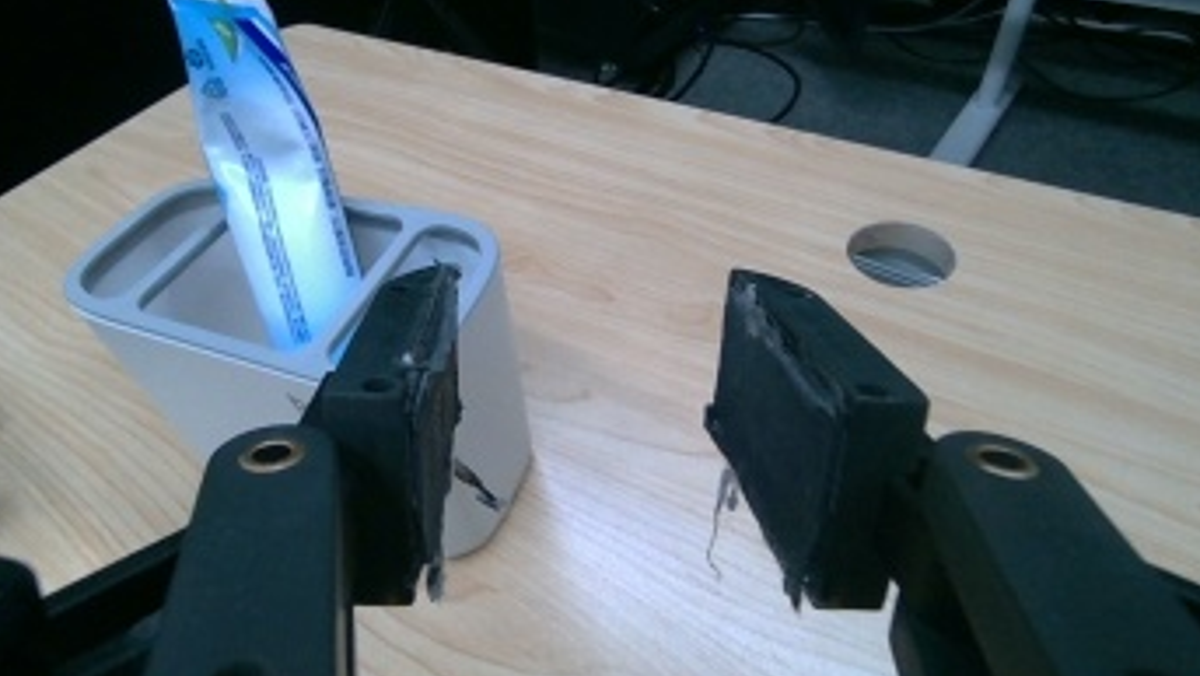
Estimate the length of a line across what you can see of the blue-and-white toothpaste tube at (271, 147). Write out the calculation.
Actual size ≈ 4.0 cm
Opposite edges: (210, 168), (319, 132)
Apparent size = √((319 - 210)² + (168 - 132)²) = 115 px
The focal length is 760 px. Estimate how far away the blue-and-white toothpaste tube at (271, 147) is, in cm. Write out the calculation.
Depth = focal length · actual size / apparent size = 760 · 4.0 / 115 = 26.4 cm
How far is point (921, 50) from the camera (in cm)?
172.5
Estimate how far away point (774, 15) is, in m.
1.926
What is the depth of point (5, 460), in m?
0.359
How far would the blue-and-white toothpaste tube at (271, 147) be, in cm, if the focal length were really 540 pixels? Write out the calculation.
Depth = focal length · actual size / apparent size = 540 · 4.0 / 115 = 18.8 cm
